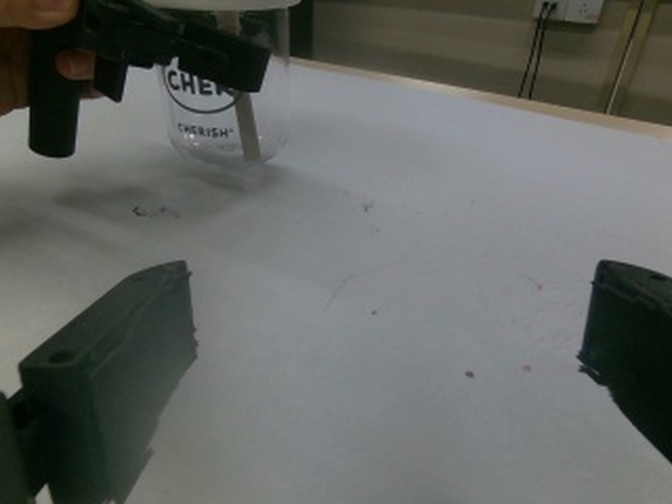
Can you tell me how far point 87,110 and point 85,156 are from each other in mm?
106

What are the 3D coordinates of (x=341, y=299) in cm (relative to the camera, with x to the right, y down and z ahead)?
(0.2, 2.1, 19.9)

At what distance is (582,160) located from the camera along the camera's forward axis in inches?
12.46

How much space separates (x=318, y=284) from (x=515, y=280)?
91 mm

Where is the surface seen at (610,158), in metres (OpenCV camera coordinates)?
(0.195, -0.067, 0.319)

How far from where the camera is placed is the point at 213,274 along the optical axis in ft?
0.701

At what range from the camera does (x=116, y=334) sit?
0.224 ft

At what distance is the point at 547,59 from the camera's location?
132.9 cm

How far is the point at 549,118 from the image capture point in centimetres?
38.4

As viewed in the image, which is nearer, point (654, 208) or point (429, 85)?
point (654, 208)

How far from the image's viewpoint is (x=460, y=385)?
0.162 m

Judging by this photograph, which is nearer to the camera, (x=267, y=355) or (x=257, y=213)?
(x=267, y=355)

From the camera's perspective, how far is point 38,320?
189 mm

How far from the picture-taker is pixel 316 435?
0.145m

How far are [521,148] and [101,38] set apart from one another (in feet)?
0.898

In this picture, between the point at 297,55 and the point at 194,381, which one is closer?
the point at 194,381

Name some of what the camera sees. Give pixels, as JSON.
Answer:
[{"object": "clear glass jar", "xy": [229, 116]}]

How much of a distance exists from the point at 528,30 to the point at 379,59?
0.492m
